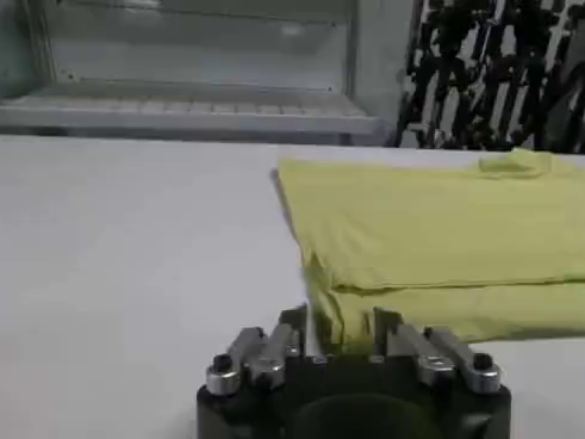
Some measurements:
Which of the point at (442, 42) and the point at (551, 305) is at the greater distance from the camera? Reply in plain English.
Of the point at (442, 42) and the point at (551, 305), the more remote from the camera is the point at (442, 42).
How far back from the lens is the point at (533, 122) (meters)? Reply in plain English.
The camera depth at the point at (533, 122) is 1.32 m.
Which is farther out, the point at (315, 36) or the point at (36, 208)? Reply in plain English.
Between the point at (315, 36) and the point at (36, 208), the more distant from the lens is the point at (315, 36).
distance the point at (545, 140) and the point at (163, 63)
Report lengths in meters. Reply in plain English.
From the point at (545, 140) to the point at (163, 63) it is 1.32 m.
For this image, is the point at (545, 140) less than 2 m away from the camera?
Yes.
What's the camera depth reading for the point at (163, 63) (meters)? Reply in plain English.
The camera depth at the point at (163, 63) is 1.23 m.
